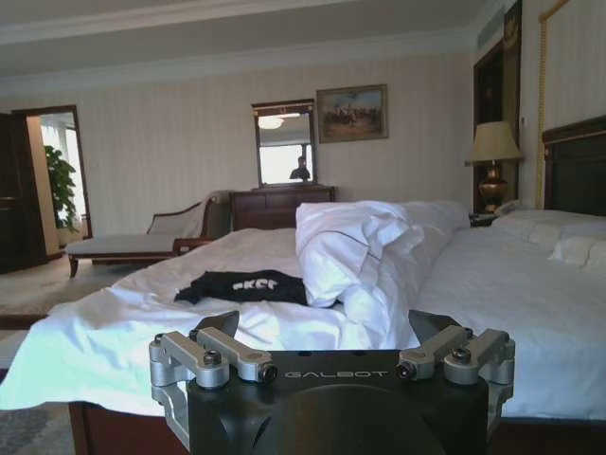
Report the depth value at pixel <225, 86>. Give it in metres. Answer in a sentence.
The range from the camera to pixel <225, 86> is 4.36 m.
Tell me the distance from the viewpoint to pixel <173, 95>. Give it in metres. Answer in a sentence.
Pixel <173, 95> has a depth from the camera of 4.46 m.
Give me the range from the camera to pixel <104, 82>. Give it in metres. Answer in a sentence.
From the lens, pixel <104, 82> is about 4.56 m away.
